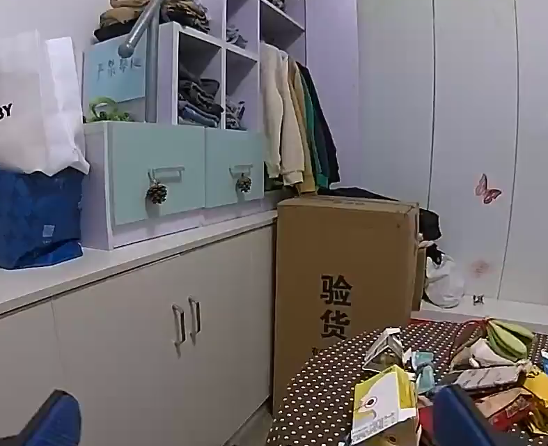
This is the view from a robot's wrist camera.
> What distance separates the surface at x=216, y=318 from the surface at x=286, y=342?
Approximately 404 mm
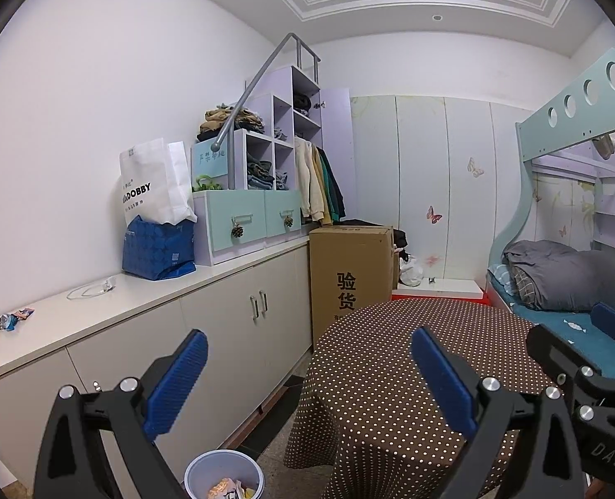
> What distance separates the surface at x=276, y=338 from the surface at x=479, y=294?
Approximately 1355 mm
